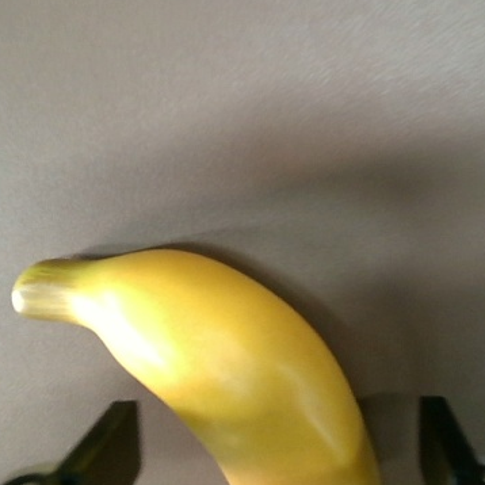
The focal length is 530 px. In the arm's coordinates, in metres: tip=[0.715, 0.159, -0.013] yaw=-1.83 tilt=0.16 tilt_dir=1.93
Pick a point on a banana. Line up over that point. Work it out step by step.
Banana: at (218, 346)
Where the gripper would land: (281, 414)
Gap right in the picture ≈ -0.008 m
Gap up in the picture ≈ 0.036 m
Picture right, in the arm's axes = (cos(yaw), sin(yaw)) = (cos(-1.83), sin(-1.83)) = (-0.256, -0.967)
Picture up, in the arm's axes = (-sin(yaw), cos(yaw)) = (0.967, -0.256)
Move = gap right × picture right + gap up × picture up = -0.008 × (-0.256, -0.967) + 0.036 × (0.967, -0.256) = (0.037, -0.001) m
New position = tip + move = (0.715, 0.159) + (0.037, -0.001) = (0.752, 0.158) m
Distance to move = √(0.037² + (-0.001)²) = 0.037 m
Lined up to begin with (within 0.02 m)? 0.037 ≥ 0.02, so no
